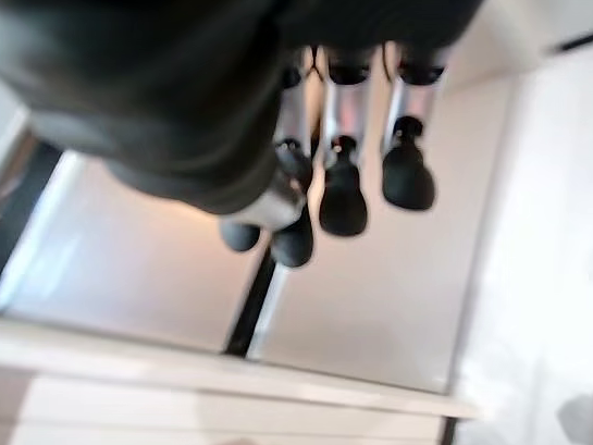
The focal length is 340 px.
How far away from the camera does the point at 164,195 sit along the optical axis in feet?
0.233

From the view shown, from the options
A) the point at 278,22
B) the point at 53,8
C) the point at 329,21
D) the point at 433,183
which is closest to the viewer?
the point at 53,8

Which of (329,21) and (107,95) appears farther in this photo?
(329,21)

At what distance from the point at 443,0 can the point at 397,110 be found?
48 millimetres

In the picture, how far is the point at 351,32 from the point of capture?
84 mm

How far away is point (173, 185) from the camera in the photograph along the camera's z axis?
67 millimetres

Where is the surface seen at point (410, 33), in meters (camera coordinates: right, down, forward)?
(0.030, -0.049, 0.093)

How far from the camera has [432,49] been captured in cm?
9.9

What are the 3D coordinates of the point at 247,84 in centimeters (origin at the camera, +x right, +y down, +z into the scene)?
(-0.7, -2.0, 5.0)

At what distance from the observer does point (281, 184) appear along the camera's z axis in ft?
0.348

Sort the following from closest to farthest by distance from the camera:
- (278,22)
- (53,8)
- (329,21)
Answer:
(53,8), (278,22), (329,21)

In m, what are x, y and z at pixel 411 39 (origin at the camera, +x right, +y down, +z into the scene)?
(0.031, -0.049, 0.095)

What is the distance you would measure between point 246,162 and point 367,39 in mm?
49

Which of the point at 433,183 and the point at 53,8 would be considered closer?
the point at 53,8

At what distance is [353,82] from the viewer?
0.125 metres

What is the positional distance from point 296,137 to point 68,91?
107 mm

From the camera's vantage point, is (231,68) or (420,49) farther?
(420,49)

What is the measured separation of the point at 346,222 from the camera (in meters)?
0.110

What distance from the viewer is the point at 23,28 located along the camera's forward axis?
0.099 ft

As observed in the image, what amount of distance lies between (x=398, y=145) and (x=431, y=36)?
42mm

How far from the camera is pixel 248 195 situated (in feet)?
0.279

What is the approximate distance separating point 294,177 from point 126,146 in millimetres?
77

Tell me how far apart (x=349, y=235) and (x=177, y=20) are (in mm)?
83
